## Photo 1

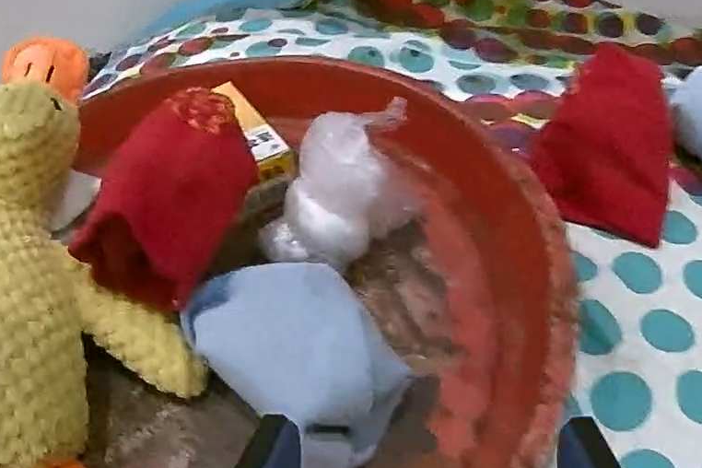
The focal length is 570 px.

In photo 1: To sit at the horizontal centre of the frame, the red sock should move right.
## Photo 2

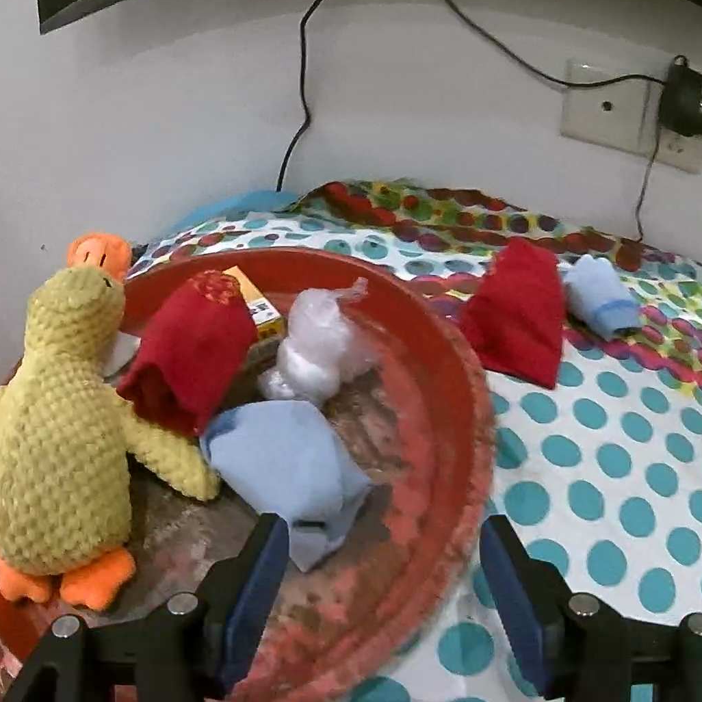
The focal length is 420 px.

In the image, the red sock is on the left.
